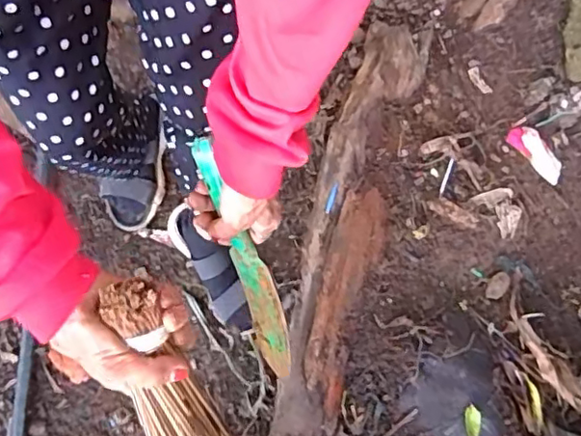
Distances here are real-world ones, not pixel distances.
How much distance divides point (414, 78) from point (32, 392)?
32.42 inches

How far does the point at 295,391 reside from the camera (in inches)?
35.44

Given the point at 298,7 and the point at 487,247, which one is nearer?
the point at 298,7

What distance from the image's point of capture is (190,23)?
0.547 m

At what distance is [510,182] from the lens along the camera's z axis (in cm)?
101.0

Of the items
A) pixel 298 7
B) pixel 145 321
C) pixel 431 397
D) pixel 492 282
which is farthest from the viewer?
pixel 492 282

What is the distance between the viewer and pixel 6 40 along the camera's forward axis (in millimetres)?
511

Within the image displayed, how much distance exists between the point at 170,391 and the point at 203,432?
0.052 metres

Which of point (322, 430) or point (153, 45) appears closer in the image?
point (153, 45)

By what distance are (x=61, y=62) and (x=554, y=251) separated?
0.870m

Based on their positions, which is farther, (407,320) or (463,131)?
(463,131)

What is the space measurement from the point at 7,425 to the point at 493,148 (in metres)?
0.921

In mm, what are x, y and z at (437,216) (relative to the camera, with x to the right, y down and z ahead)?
(248, -2, 983)

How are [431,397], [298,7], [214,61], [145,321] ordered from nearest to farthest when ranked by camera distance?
[298,7], [145,321], [214,61], [431,397]

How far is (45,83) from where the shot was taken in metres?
0.567

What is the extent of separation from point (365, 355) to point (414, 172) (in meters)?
0.320

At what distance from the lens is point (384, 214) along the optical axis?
96.6 centimetres

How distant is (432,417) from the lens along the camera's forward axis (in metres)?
0.865

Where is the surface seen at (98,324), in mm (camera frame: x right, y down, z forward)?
(-126, 70, 394)

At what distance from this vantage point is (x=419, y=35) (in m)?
1.079

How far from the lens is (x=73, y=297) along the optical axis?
395 mm

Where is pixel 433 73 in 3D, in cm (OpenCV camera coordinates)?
(25.8, -26.0, 105.8)

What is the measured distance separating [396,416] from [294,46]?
67.1 centimetres
